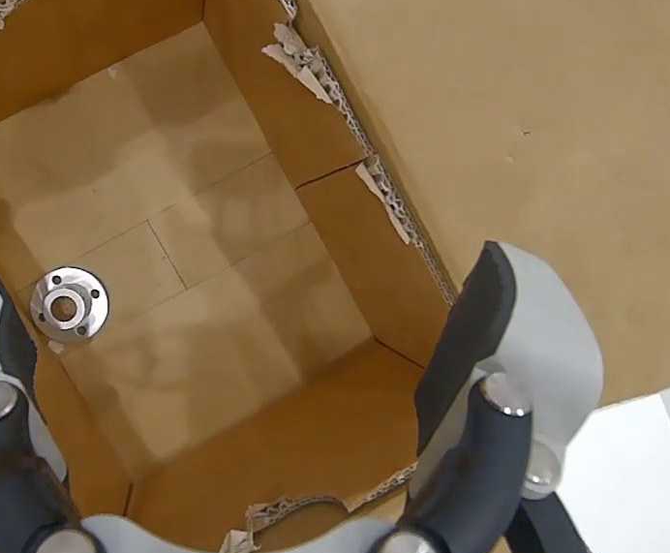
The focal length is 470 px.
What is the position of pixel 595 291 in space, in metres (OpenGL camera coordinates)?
(0.112, -0.007, -0.223)

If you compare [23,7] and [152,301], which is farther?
[152,301]

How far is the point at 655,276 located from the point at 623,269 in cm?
1.3

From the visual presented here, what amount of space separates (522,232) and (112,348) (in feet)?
0.952

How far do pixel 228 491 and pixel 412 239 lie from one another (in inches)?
7.62

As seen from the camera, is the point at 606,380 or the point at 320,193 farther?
the point at 320,193

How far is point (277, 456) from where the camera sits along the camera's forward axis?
31.3cm

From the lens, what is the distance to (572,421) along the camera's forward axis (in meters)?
0.088

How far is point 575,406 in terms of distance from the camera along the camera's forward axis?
8.7 centimetres

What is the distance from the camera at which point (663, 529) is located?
512mm

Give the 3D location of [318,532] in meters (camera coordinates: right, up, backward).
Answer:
(-0.009, -0.124, -0.243)

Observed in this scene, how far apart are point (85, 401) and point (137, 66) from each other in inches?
10.09

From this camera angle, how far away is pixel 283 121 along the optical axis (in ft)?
0.982

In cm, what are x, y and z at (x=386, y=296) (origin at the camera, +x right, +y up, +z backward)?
(3.3, -1.5, -32.0)

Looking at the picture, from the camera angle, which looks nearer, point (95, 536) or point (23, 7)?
point (95, 536)

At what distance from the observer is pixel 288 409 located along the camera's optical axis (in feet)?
1.204

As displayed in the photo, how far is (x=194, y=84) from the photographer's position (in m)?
0.338

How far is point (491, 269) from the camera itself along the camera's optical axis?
98 millimetres

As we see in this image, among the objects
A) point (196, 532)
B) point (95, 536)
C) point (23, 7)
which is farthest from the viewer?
point (196, 532)

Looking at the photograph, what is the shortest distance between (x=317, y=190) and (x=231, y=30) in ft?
0.394

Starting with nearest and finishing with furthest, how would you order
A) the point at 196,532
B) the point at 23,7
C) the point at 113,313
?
the point at 23,7 < the point at 196,532 < the point at 113,313

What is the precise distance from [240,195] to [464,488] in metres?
0.316

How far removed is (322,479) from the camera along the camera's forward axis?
0.275 m
